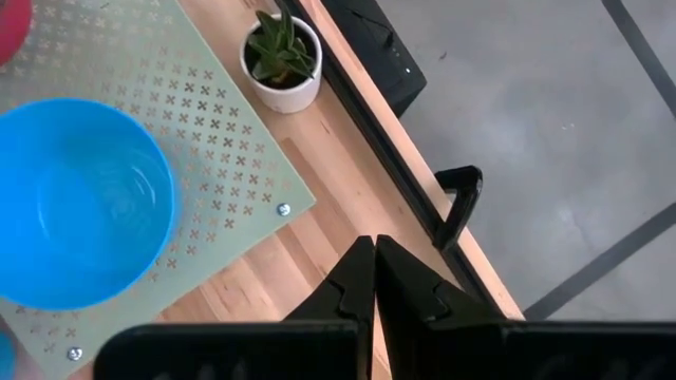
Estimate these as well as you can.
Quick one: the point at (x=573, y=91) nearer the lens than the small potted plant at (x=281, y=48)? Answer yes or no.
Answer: no
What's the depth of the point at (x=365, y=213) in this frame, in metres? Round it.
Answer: 0.39 m
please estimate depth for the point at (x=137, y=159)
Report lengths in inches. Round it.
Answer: 9 in
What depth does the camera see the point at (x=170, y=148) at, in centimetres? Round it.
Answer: 24 cm
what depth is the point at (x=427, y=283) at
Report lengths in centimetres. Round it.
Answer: 7 cm
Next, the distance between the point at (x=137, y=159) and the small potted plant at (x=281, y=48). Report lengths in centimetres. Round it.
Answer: 16 cm
